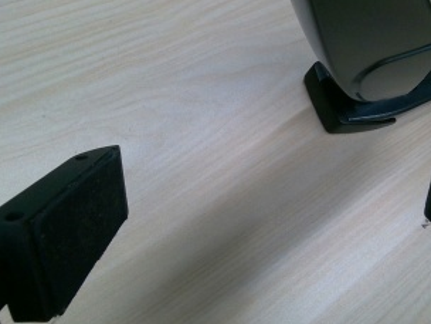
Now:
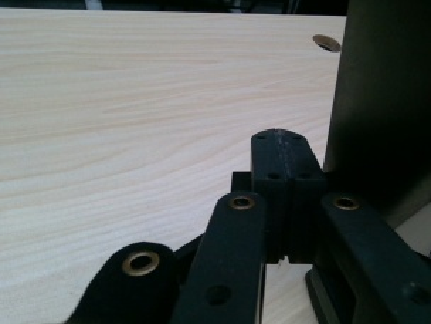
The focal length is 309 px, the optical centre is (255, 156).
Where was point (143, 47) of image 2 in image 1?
out of view
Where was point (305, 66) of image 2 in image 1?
out of view
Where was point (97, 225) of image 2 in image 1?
[53, 46]
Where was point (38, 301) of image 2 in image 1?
[10, 127]
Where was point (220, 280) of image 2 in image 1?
on the gripper
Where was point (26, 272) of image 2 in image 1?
out of view
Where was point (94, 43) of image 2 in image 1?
out of view
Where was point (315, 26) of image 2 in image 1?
out of view
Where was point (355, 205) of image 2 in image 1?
on the gripper
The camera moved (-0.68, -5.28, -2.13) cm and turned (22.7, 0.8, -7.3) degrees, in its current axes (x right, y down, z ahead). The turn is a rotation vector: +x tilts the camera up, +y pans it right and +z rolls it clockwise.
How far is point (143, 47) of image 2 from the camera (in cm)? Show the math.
Match in image 1: out of view, so can't triangulate
Depth by eye ~ 35.2 cm
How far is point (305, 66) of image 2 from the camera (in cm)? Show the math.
Match in image 1: out of view, so can't triangulate
Depth by eye ~ 42.4 cm
